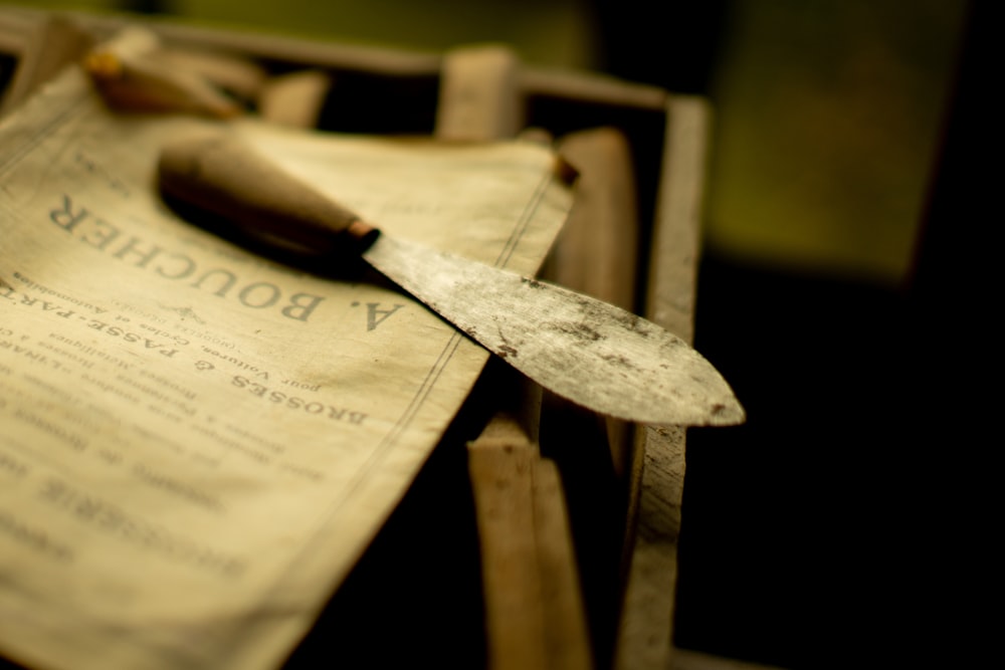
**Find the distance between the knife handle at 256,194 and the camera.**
The estimated depth of the knife handle at 256,194 from the camera is 35.2 centimetres.

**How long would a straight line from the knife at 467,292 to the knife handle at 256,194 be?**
Measured point to point, the knife at 467,292 and the knife handle at 256,194 are 8.3 centimetres apart.

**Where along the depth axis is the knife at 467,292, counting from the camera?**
The knife at 467,292 is at a depth of 33.1 centimetres.

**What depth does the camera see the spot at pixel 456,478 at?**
From the lens, the spot at pixel 456,478 is about 31.6 centimetres away.

